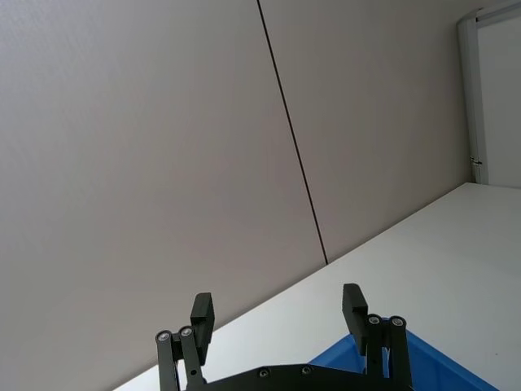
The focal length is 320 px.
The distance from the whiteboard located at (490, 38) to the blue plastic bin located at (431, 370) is 600mm.
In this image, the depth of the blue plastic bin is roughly 290mm.
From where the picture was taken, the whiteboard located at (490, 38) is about 589mm away.
